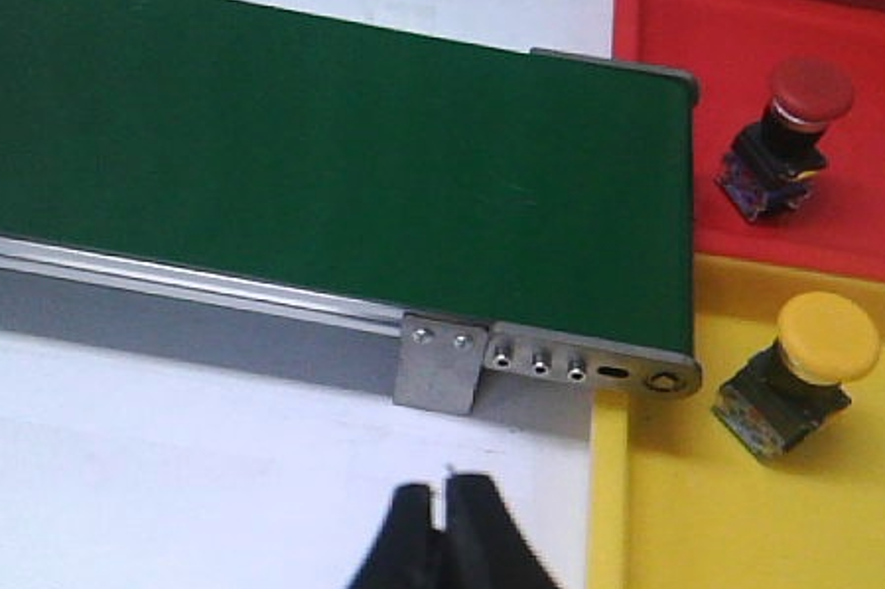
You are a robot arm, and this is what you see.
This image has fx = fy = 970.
Does the right side of the frame lie nearer to the red-capped button at <811, 87> than the left side does?
(1) no
(2) yes
Answer:
2
Cutting away the image from the top down, is the yellow-capped button at <828, 337> gone before the red-capped button at <811, 87>?
(1) yes
(2) no
Answer:
2
If this photo were printed and then turned round through a half circle, which side would the yellow-capped button at <828, 337> be on, right or left?
(1) left
(2) right
Answer:
1
Cropping in from just one edge, from which edge, top or bottom, would the yellow-capped button at <828, 337> survive longer than the red-capped button at <811, 87>?
(1) bottom
(2) top
Answer:
2
